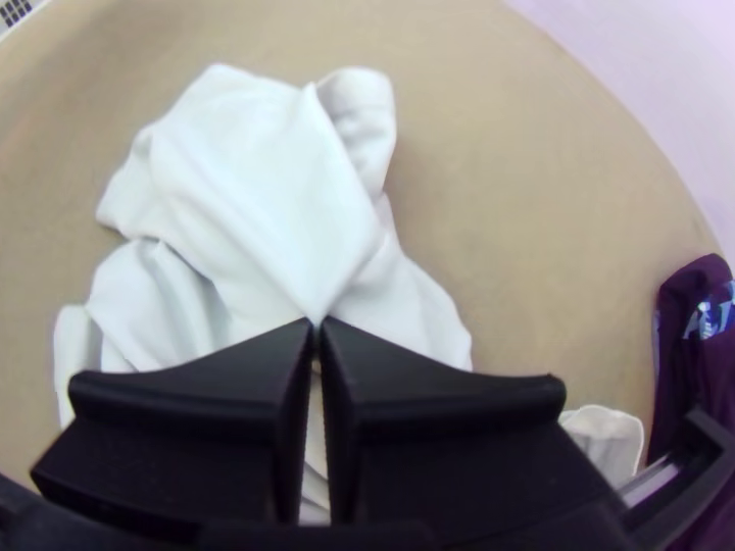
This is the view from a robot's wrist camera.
How far back from the lens is the spot at pixel (502, 243)? Reply in plain English.
I'd estimate 240 millimetres.

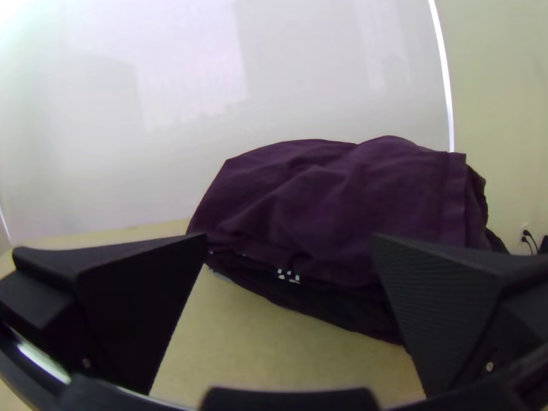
How far back from the lens is the spot at pixel (188, 360)? Reply in plain English.
I'd estimate 219 millimetres.

